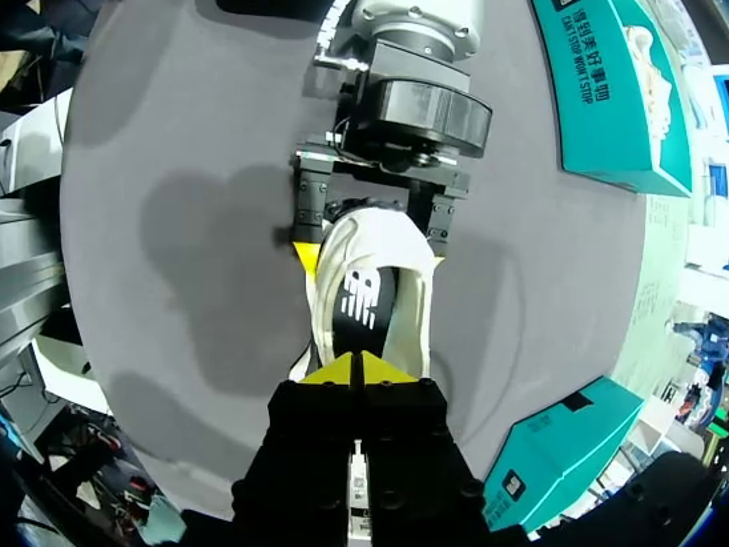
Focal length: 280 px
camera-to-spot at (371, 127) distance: 133 millimeters
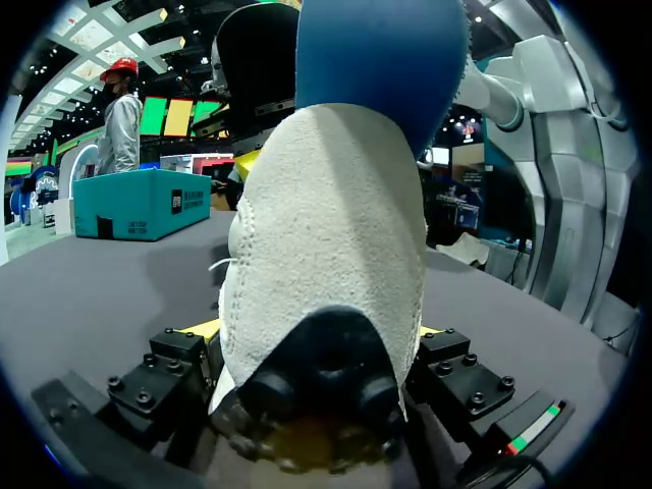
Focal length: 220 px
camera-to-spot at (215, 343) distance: 76 millimeters
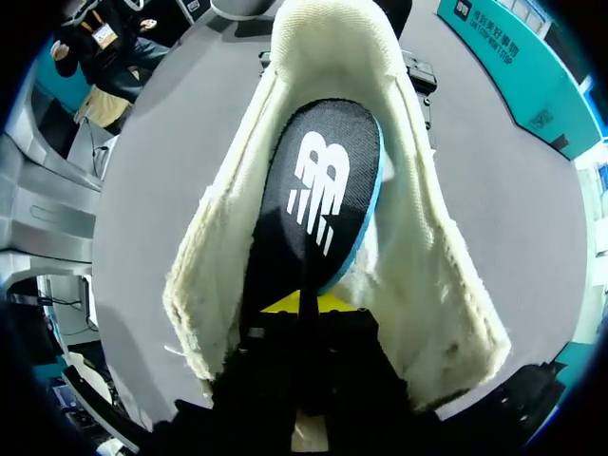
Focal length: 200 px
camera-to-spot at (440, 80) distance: 159 millimeters
